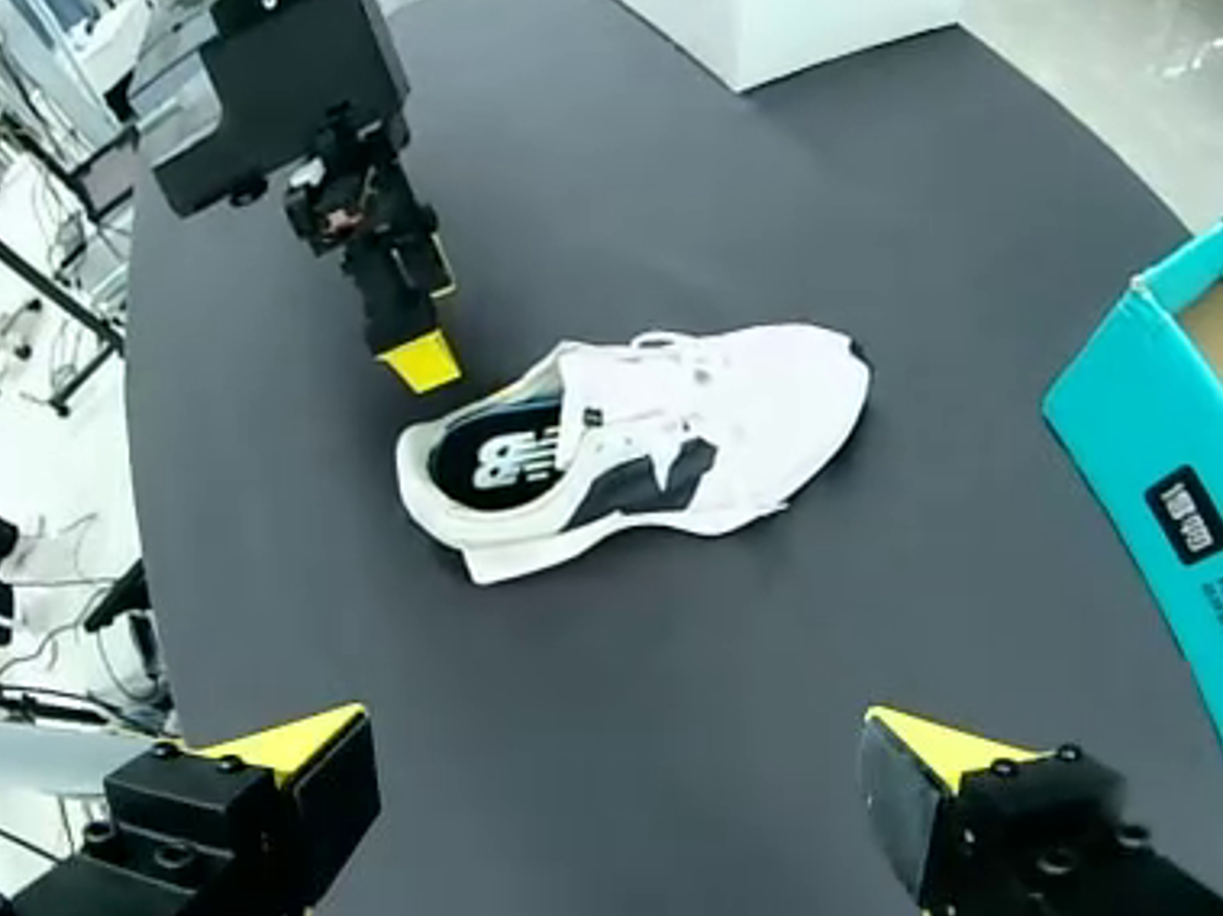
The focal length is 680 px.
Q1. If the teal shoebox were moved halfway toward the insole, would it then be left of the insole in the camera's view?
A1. no

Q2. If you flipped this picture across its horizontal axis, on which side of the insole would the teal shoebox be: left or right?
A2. right

